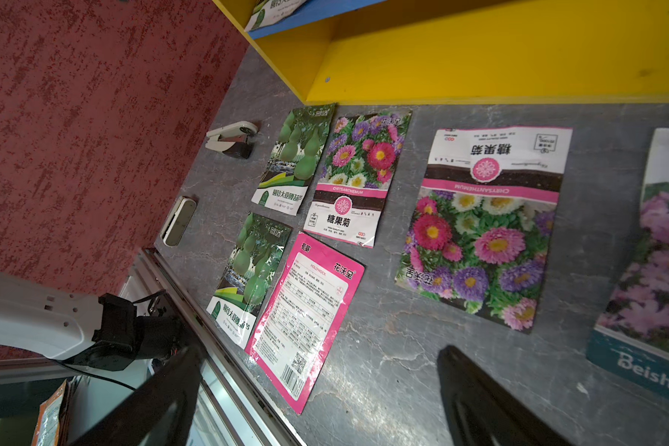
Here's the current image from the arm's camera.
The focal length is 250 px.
For a narrow frame that holds only half the photo, right or left, which half should go in so the seed bag seen at (474, 256) is excluded?
Answer:
left
Suppose a fan blew on the seed bag seen at (474, 256) from the side that faces away from the centre of the picture. Which way would it get pushed, left or right?
Answer:
left
